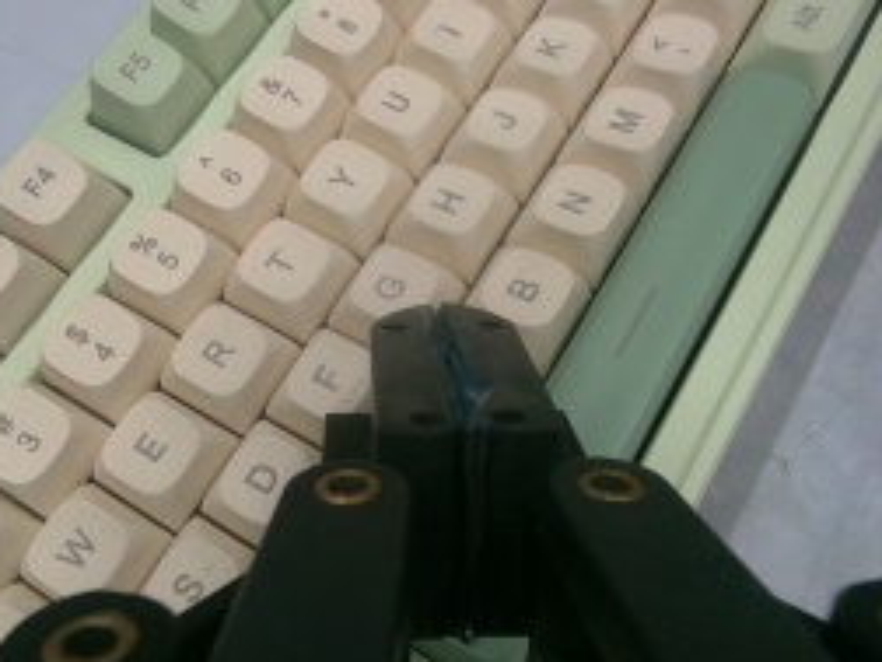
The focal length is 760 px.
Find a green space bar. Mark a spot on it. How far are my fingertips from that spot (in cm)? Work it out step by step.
Where the fingertips would meet: at (429, 388), depth ≈ 10.8 cm
Green space bar: at (614, 376), depth ≈ 11.6 cm
Ahead = object depth - fingertip depth = 11.6 - 10.8 = 0.8 cm
Right of the fingertips ≈ 2.9 cm
Down from the fingertips ≈ -0.2 cm
Total distance = sqrt(ahead^2 + right^2 + down^2) = sqrt(0.8^2 + 2.9^2 + (-0.2)^2) = 3.0 cm
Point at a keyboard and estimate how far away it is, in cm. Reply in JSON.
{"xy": [309, 166], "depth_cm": 13.4}
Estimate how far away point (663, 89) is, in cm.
13.6
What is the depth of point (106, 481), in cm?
12.0
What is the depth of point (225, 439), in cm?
12.2
